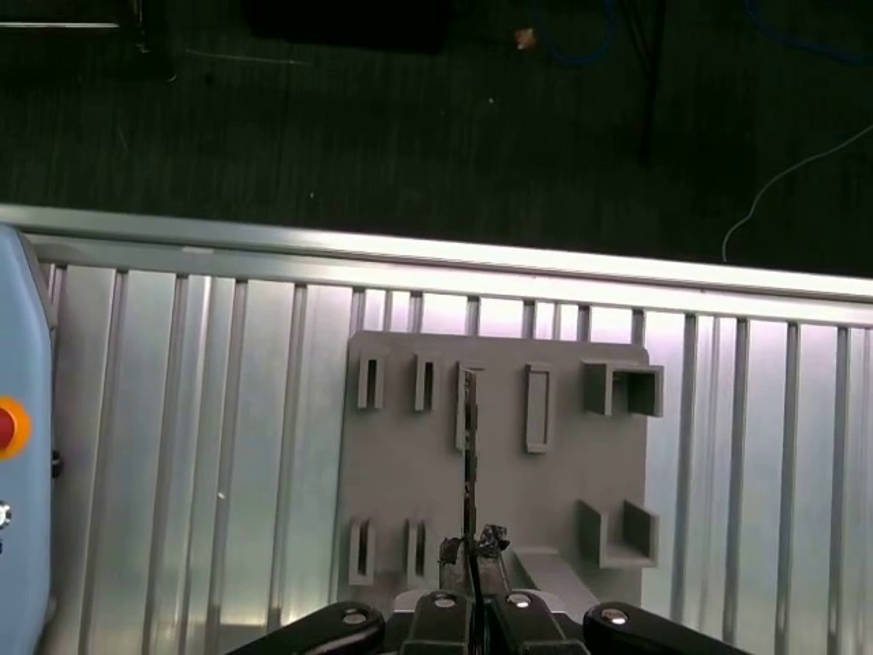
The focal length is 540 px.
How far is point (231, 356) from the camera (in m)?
0.362
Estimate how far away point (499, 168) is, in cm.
120.2
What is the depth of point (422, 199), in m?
1.182
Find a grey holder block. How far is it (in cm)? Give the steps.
Location: (625, 545)
Endpoints: (580, 534), (658, 534)
Apparent span = 658 - 580 = 78 px
Actual span ≈ 4.8 cm
Distance from the camera = focal length · actual span / apparent span = 540 · 4.8 / 78 = 33.2 cm
